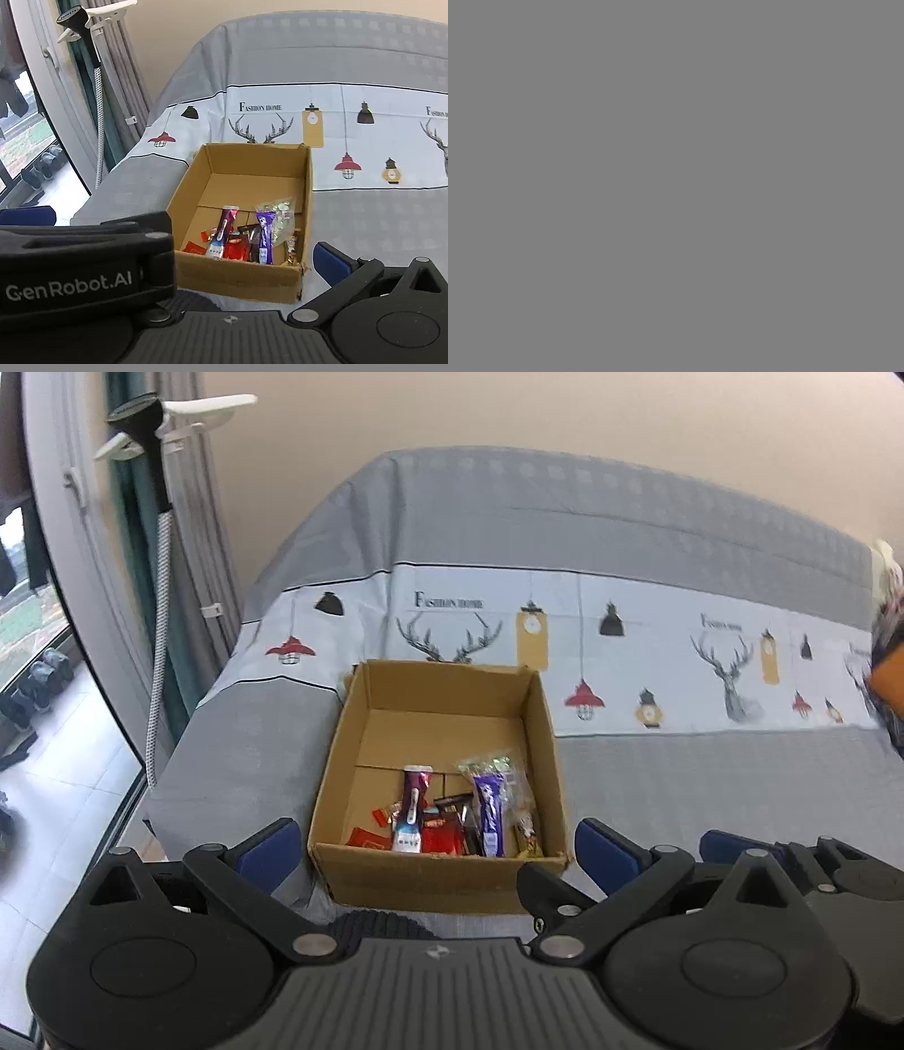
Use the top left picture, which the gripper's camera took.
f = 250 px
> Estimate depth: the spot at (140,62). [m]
The camera is 1.092 m from the spot at (140,62).
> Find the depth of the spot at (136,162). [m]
The camera is 0.594 m from the spot at (136,162).
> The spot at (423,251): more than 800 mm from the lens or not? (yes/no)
no
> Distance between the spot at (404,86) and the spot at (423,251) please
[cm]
Best guess: 50.7 cm.
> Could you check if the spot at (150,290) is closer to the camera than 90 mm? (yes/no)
yes
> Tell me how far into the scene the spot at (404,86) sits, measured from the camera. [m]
The depth is 0.597 m.
